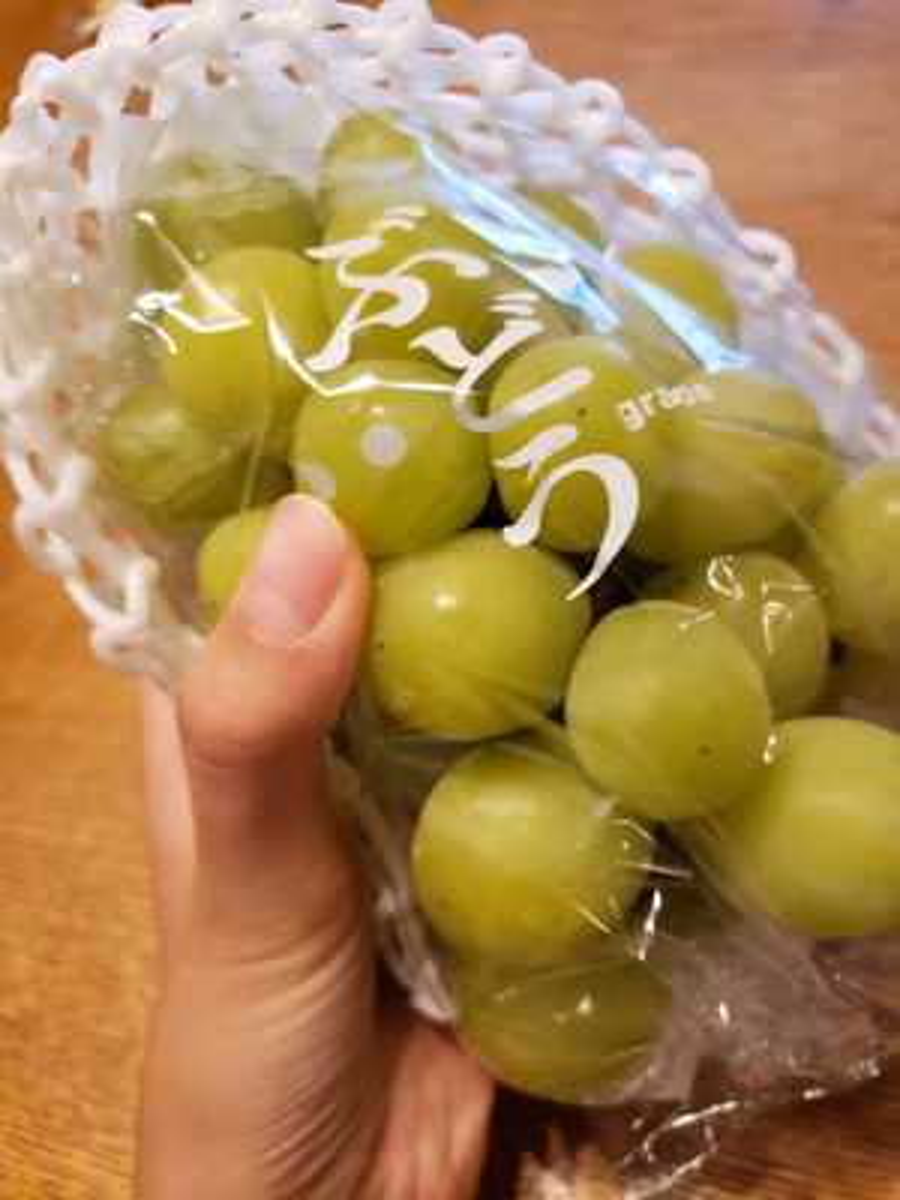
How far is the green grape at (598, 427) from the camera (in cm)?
12.0
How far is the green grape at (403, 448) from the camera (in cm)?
12.2
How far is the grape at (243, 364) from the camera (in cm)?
13.6
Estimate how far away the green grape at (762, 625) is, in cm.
14.0
